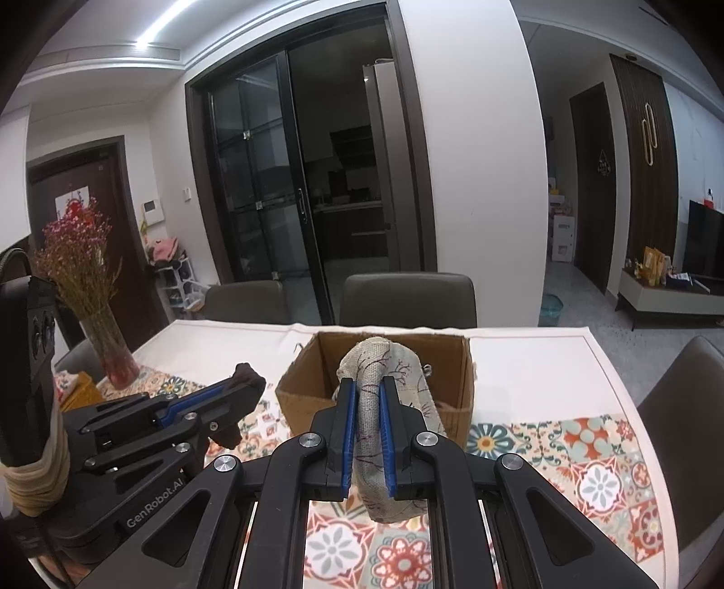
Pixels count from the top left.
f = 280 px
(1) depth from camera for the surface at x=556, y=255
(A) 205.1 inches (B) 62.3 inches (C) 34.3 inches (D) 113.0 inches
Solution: (D) 113.0 inches
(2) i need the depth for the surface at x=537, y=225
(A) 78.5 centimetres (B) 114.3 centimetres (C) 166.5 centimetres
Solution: (B) 114.3 centimetres
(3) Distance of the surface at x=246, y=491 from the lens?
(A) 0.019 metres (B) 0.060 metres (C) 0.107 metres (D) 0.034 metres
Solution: (B) 0.060 metres
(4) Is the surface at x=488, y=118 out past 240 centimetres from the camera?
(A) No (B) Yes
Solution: (A) No
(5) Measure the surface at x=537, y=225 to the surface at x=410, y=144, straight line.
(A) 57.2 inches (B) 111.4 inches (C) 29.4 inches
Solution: (C) 29.4 inches
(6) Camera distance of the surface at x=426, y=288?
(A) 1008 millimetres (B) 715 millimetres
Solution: (B) 715 millimetres
